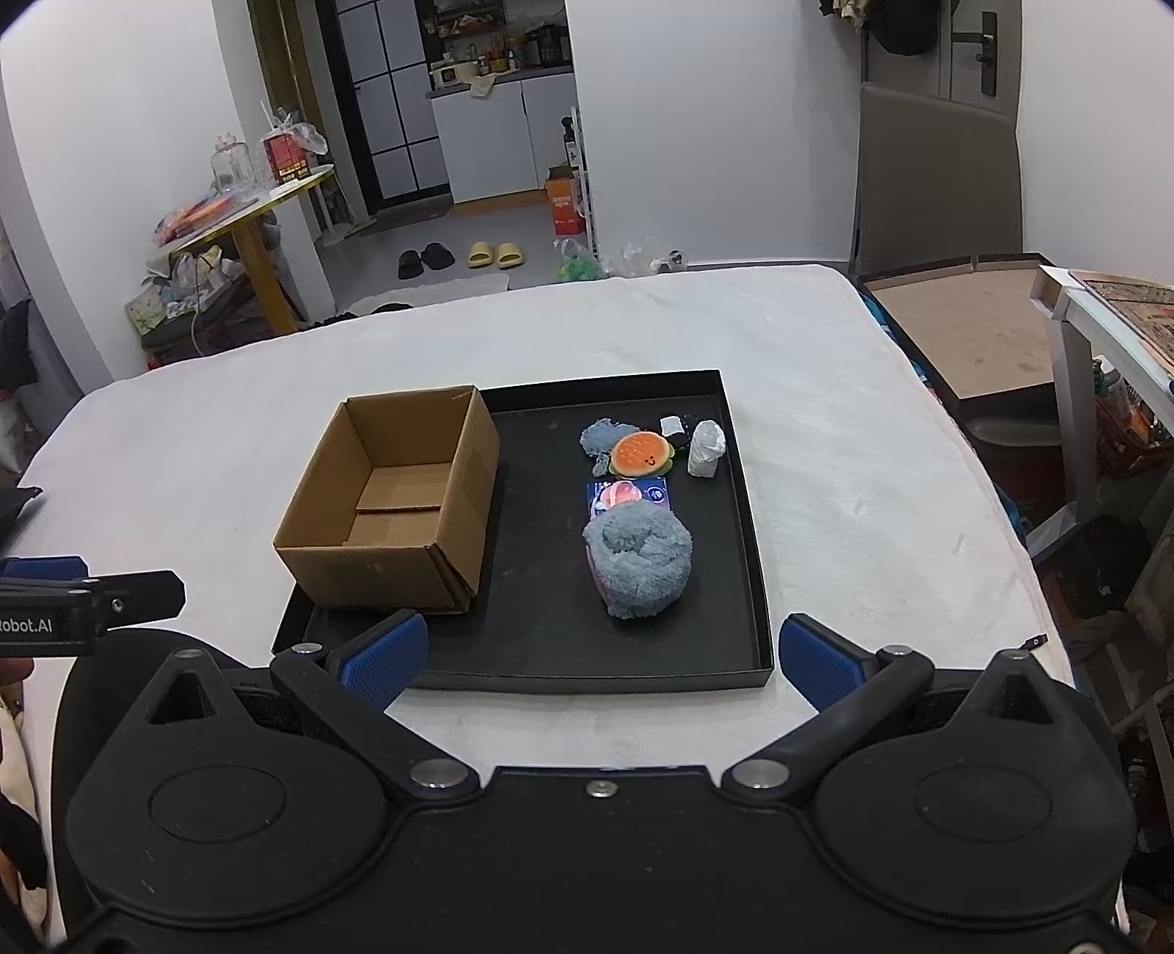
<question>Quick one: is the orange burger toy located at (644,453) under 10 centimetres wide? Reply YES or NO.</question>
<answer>YES.</answer>
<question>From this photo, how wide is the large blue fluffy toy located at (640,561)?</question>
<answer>7.5 centimetres.</answer>
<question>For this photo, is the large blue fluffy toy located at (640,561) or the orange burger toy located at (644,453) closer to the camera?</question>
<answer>The large blue fluffy toy.</answer>
